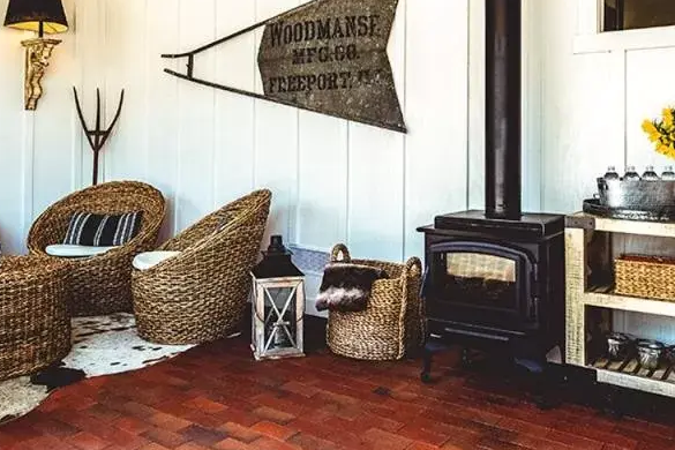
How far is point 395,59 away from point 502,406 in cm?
206

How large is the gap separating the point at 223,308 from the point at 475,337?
1656 millimetres

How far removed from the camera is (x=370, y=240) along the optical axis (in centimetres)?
441

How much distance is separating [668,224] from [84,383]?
9.27ft

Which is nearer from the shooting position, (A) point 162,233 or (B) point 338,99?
(B) point 338,99

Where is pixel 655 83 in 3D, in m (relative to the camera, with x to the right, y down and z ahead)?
(1.52, -0.68, 3.27)

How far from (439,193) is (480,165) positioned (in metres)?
0.31

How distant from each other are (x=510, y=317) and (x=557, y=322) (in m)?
0.22

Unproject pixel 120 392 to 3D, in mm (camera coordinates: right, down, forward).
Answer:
(-1030, 784, 3478)

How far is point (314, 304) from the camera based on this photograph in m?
4.85

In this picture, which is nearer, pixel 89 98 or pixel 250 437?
pixel 250 437

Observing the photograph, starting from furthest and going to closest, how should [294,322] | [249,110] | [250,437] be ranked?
[249,110]
[294,322]
[250,437]

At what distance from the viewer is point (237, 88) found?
198 inches

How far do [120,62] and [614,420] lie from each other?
4662 mm

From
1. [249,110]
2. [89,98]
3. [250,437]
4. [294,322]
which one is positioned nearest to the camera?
[250,437]

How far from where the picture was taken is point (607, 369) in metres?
3.15

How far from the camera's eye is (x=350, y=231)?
4.51 meters

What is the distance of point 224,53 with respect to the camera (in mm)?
5078

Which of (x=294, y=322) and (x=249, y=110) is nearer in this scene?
(x=294, y=322)

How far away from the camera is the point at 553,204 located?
367 cm

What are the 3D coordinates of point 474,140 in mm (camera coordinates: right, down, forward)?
(774, -484, 3898)

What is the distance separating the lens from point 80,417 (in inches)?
125

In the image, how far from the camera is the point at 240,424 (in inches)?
122
